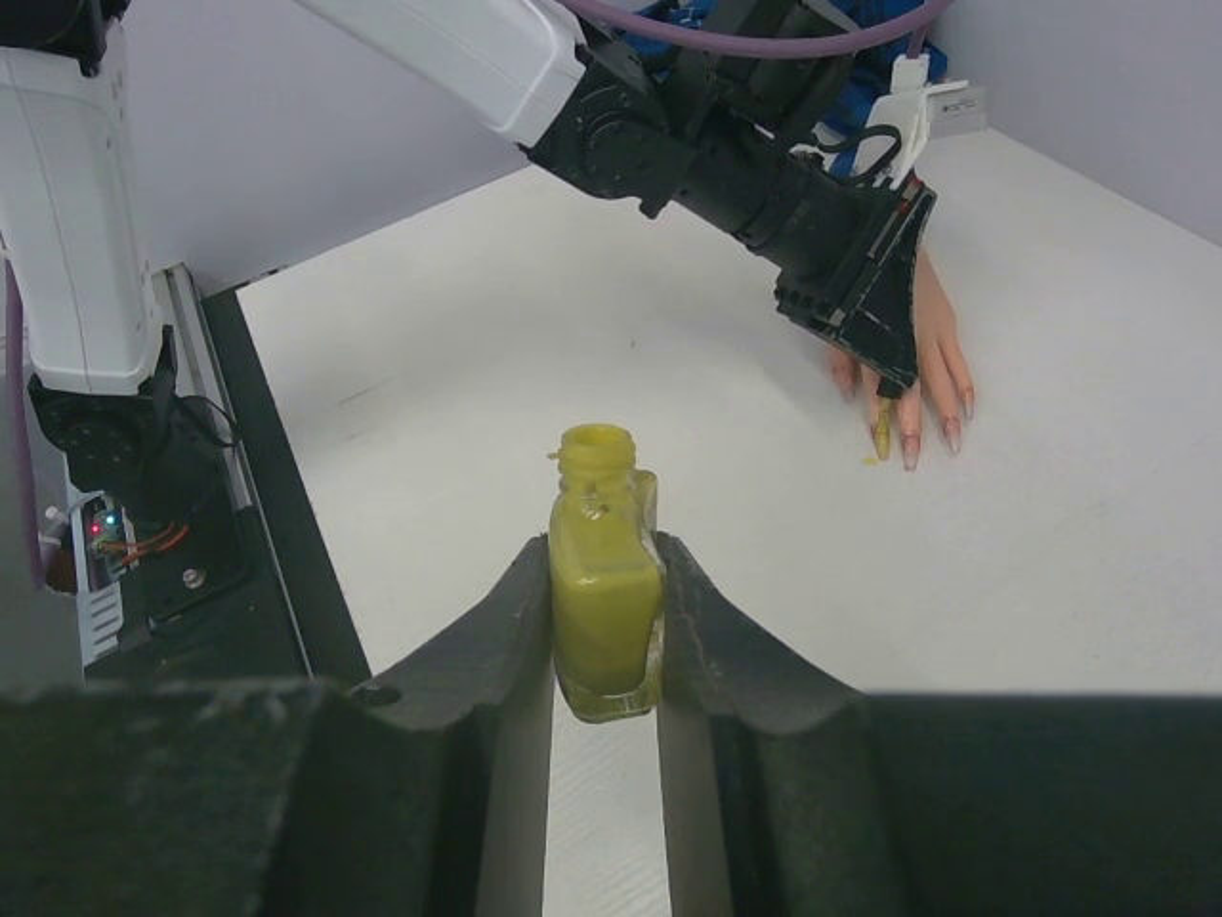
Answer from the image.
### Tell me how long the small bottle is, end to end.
4.8 cm.

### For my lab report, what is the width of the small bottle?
1.7 cm.

